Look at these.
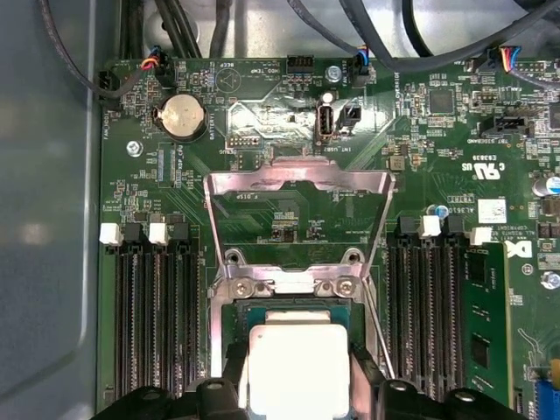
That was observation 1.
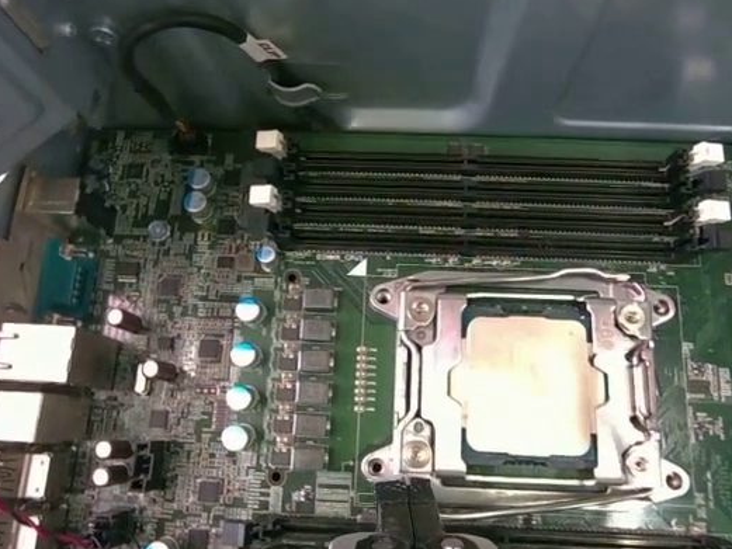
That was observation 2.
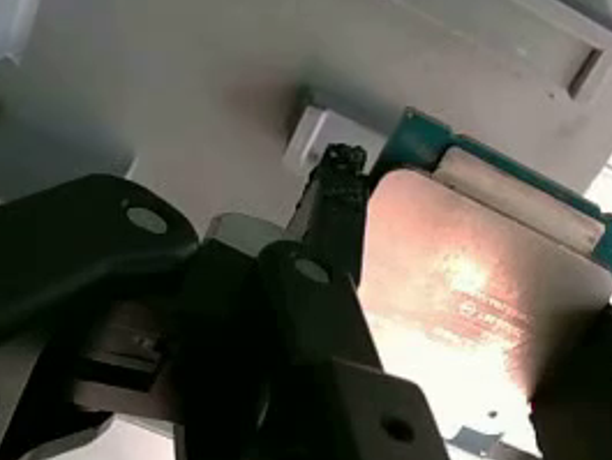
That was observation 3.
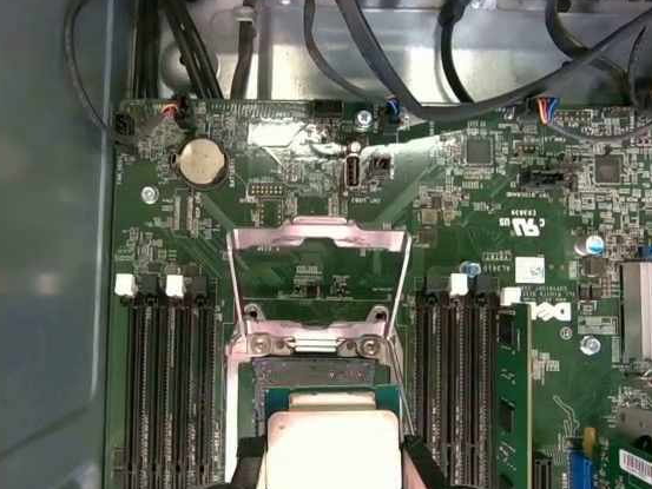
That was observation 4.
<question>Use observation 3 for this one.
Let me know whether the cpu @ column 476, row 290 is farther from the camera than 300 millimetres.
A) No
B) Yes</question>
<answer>A</answer>
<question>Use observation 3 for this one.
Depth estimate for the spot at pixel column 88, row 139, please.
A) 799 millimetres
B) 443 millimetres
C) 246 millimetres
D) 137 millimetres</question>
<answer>C</answer>
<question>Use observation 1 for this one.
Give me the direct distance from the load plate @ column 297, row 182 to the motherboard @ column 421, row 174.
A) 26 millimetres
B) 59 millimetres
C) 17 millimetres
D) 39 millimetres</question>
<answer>B</answer>
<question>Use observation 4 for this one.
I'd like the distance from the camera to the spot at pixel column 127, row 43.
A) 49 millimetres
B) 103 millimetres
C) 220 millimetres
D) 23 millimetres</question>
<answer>C</answer>
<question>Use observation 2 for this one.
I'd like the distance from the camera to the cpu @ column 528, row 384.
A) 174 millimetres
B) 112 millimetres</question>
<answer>A</answer>
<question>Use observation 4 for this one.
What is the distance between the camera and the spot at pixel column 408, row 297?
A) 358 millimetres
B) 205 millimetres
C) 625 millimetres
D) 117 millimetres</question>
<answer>B</answer>
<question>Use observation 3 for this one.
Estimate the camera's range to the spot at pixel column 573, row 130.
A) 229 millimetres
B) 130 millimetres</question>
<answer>A</answer>
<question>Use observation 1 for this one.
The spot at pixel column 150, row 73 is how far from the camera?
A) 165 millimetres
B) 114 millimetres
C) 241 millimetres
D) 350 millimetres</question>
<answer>A</answer>
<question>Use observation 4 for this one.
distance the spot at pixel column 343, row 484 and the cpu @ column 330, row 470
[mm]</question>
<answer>6 millimetres.</answer>
